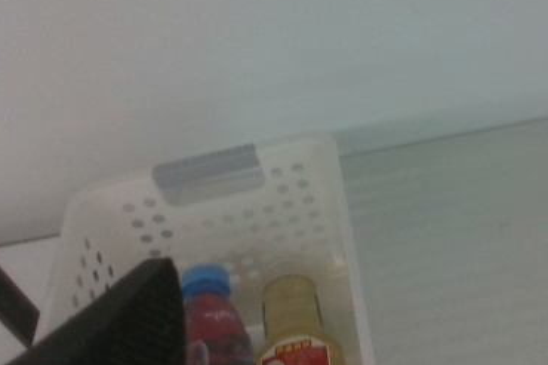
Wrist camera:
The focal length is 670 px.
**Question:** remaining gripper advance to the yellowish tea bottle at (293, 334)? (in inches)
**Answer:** About 10.3 inches.

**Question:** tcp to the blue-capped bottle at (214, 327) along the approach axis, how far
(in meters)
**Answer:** About 0.235 meters.

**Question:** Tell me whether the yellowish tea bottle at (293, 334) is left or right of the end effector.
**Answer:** Left.

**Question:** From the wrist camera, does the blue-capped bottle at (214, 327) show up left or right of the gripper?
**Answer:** Left.

